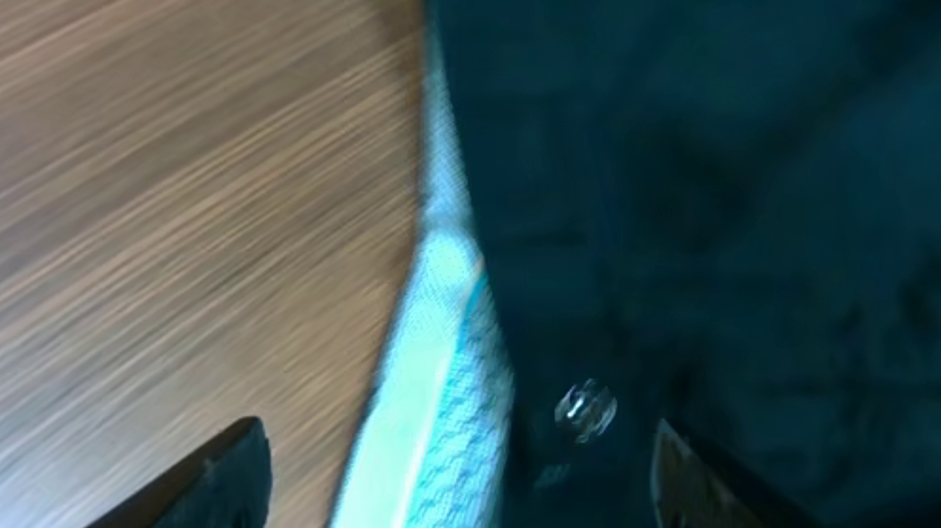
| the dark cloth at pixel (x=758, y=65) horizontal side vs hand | right |
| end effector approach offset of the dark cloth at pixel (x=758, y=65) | 17.3 cm |
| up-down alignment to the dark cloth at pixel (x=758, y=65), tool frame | 2.5 cm up |
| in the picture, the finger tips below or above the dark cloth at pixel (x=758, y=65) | below |
